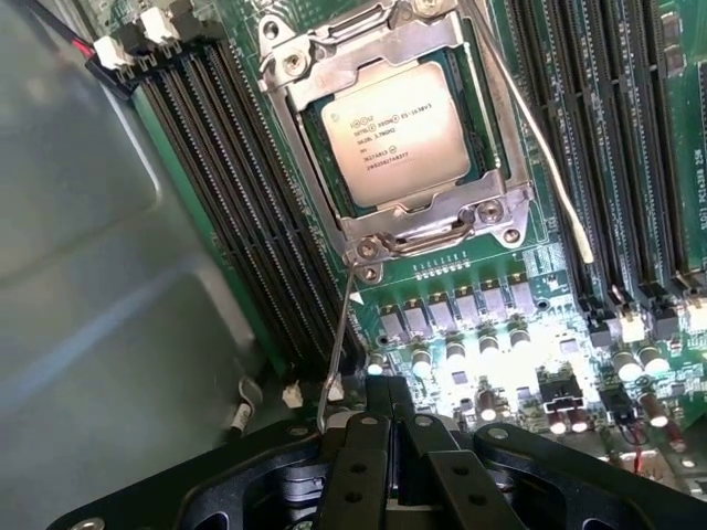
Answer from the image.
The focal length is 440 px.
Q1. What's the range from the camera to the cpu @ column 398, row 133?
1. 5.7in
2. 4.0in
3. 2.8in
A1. 1.

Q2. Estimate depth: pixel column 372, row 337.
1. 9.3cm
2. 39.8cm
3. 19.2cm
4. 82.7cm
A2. 3.

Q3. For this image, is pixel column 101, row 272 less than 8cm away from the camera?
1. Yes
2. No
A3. 2.

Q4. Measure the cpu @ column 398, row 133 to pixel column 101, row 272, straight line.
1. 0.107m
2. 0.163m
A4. 1.

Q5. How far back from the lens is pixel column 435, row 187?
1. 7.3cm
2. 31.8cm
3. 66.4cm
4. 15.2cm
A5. 4.

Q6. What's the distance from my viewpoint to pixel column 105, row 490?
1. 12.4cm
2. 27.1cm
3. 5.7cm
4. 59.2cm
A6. 1.

